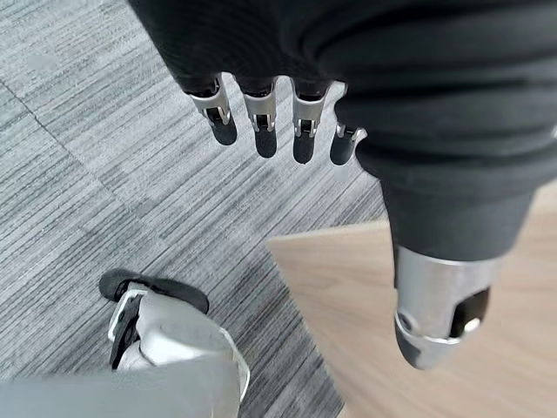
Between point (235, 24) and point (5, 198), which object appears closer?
point (235, 24)

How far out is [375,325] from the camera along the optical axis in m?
0.300

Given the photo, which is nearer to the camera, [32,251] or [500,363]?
[500,363]

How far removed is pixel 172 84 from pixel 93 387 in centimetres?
56.0

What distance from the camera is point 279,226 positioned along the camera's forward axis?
58.8 centimetres

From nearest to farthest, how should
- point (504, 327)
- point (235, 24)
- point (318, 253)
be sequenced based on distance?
1. point (235, 24)
2. point (504, 327)
3. point (318, 253)

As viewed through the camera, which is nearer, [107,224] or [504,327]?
[504,327]

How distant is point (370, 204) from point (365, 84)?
65.6 cm

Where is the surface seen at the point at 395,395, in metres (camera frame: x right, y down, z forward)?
(0.138, 0.215, 0.343)

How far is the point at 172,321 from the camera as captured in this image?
254 millimetres

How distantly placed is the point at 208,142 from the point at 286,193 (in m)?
0.193

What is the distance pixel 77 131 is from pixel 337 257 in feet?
1.624

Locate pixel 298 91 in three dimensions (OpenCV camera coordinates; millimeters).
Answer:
(7, -68, 138)

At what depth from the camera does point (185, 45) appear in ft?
0.237

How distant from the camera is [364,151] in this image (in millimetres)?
66

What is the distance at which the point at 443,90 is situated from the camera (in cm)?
4.6

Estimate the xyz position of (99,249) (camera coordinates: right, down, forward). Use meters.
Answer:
(-0.321, 0.044, 0.473)

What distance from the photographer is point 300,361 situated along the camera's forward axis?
58.3cm

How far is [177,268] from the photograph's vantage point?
0.512 metres

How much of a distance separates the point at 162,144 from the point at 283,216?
0.277 m

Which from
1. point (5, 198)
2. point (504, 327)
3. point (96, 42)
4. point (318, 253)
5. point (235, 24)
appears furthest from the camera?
point (96, 42)

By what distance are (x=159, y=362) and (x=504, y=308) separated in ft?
0.774

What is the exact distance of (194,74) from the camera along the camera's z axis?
90mm
